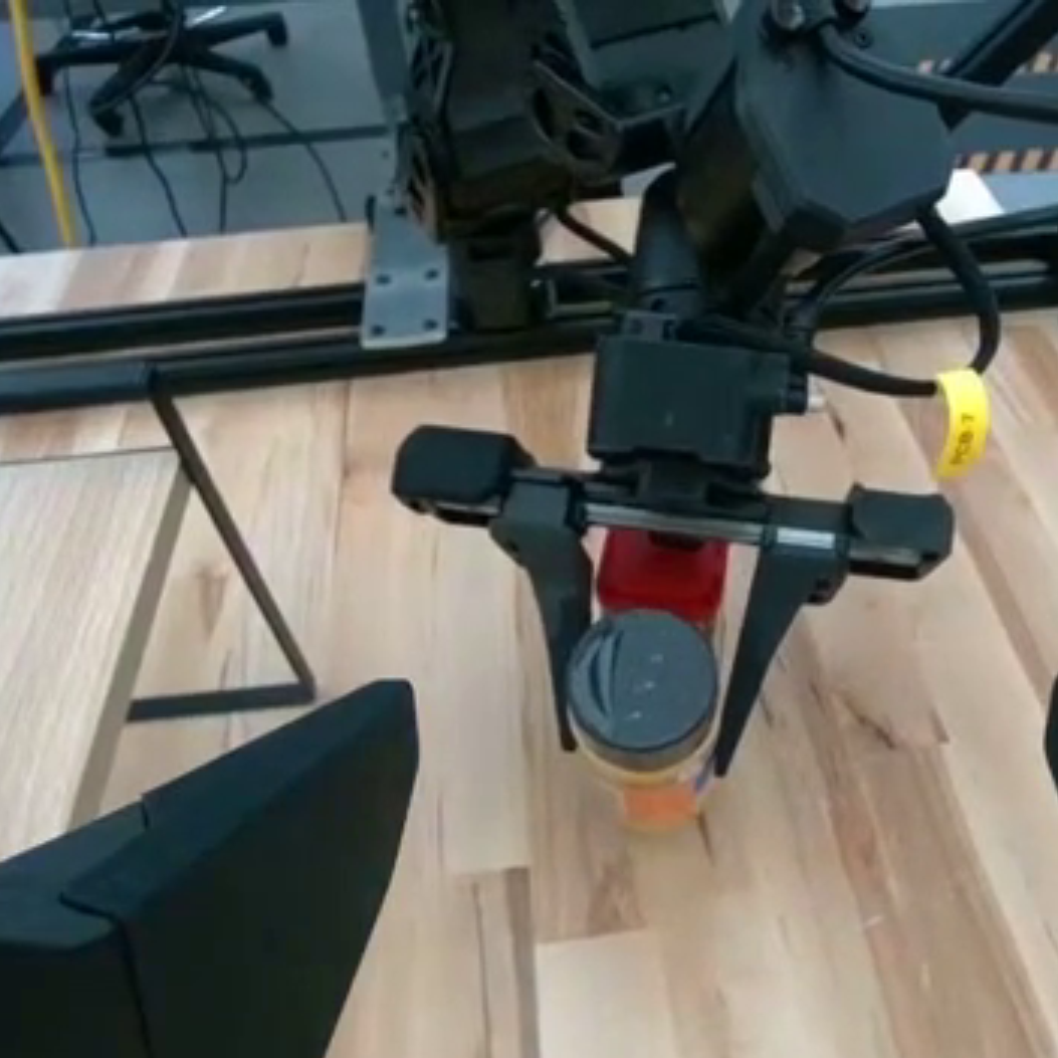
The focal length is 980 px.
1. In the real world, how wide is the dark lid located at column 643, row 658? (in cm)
My estimate is 4.3 cm.
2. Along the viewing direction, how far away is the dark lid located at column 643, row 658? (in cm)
28.7 cm.
